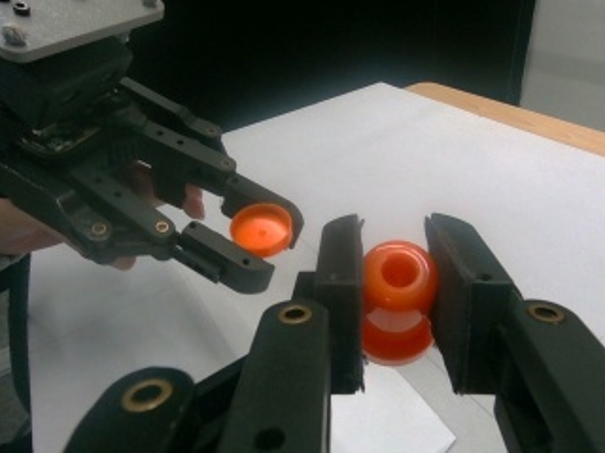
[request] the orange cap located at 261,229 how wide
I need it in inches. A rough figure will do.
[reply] Around 1 in across.
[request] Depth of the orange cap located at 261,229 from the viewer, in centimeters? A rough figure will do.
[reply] Around 18 cm.
